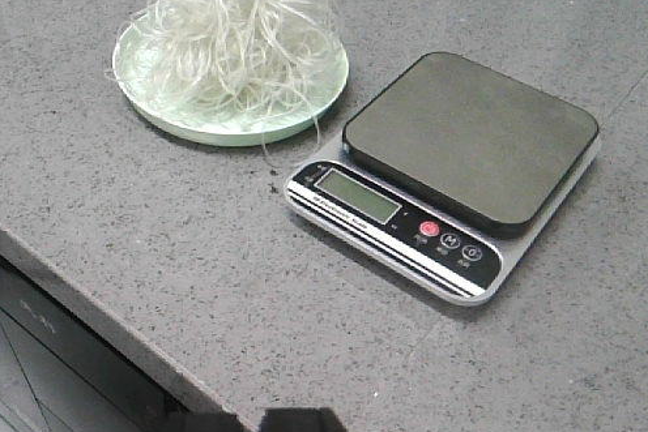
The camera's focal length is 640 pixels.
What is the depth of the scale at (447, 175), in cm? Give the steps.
Actual size ≈ 14.3 cm
Edges: (366, 107), (539, 233)
Size in the image = √((539 − 366)² + (233 − 107)²) = 214 px
Depth = focal length × actual size ÷ size in the image = 640 × 14.3 ÷ 214 = 42.8 cm
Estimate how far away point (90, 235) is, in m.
0.420
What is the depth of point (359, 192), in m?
0.422
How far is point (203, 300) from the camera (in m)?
0.391
